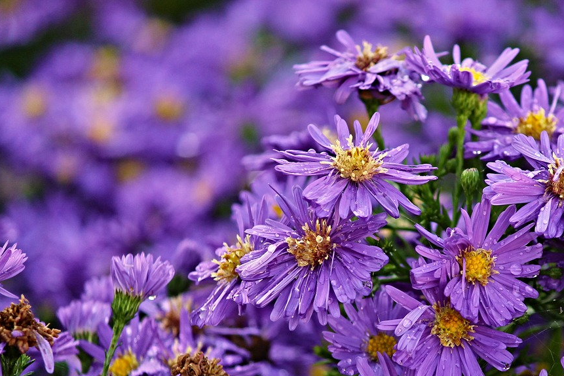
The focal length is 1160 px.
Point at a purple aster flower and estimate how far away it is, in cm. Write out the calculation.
Pixel: (354, 171)
Edge pixels: (278, 154), (435, 178)
Apparent span = sqrt((435 - 278)^2 + (178 - 154)^2) = 159 px
Actual span: about 3.5 cm
Distance = focal length * actual span / apparent span = 1160 * 3.5 / 159 = 25.5 cm
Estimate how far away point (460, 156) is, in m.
0.277
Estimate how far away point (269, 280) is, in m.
0.256
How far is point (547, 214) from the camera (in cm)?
25.0
